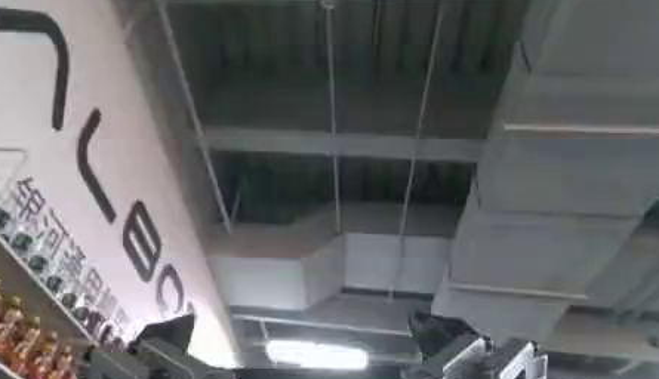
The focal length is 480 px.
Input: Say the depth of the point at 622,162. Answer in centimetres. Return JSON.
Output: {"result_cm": 22.1}
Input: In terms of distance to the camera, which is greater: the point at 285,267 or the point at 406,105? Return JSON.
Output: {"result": "point at 285,267"}
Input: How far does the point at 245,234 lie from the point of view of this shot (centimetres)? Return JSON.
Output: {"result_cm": 36.7}
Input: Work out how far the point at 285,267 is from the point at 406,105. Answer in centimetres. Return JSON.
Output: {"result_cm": 14.6}
